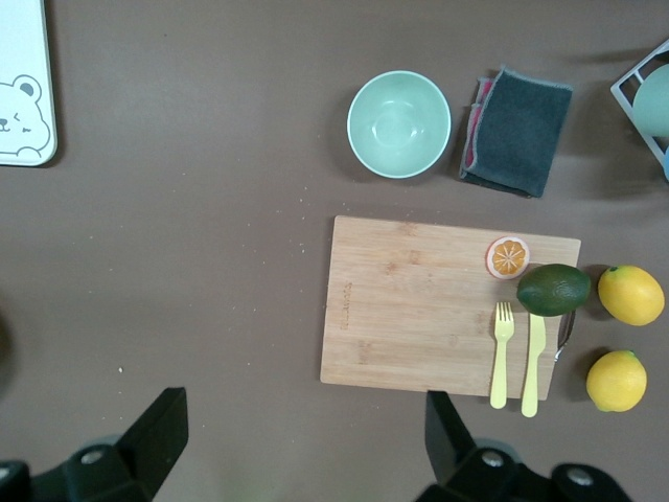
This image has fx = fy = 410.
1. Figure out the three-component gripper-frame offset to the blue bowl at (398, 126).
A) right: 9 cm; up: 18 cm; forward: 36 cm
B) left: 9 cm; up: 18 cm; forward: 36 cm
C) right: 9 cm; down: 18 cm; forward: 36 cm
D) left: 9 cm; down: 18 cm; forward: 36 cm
A
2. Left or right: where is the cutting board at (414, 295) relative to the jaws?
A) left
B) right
B
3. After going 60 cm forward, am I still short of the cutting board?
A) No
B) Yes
A
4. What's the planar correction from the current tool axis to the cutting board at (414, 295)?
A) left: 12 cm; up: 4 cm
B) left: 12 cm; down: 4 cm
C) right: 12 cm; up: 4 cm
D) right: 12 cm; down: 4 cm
D
